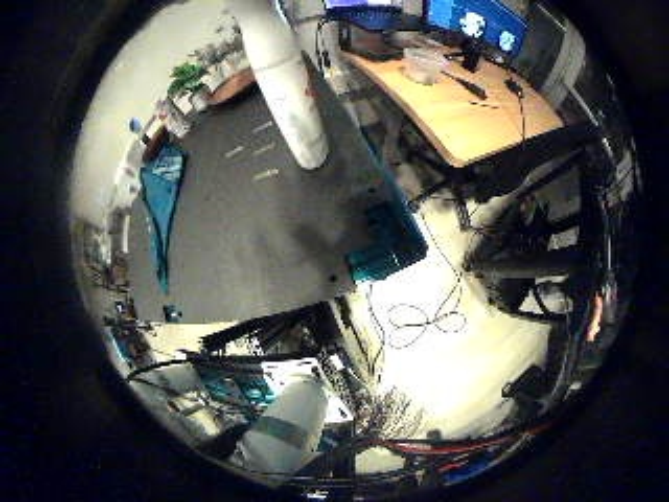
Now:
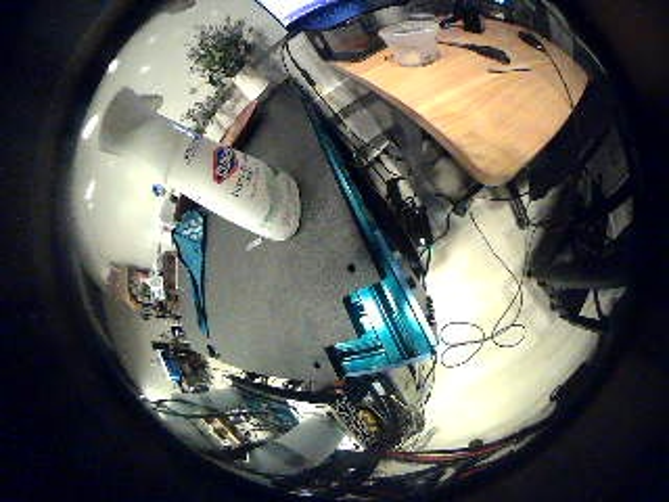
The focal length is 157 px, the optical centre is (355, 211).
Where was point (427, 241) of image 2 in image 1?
hidden
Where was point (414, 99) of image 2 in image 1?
[413, 101]
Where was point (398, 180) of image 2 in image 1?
hidden
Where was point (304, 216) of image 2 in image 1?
[327, 155]
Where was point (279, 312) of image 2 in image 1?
[290, 234]
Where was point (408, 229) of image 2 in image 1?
hidden
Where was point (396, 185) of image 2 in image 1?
hidden
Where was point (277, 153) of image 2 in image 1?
hidden
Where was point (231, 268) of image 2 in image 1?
[221, 203]
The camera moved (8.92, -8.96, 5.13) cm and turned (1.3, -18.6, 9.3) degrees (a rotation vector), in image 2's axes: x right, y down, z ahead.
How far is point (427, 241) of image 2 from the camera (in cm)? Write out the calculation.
Same point in image 1: hidden, so can't triangulate
Depth ≈ 79.9 cm
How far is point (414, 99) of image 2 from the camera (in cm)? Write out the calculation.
Same point in image 1: (413, 101)
Lens distortion: too large to triangulate
Depth ≈ 19.9 cm
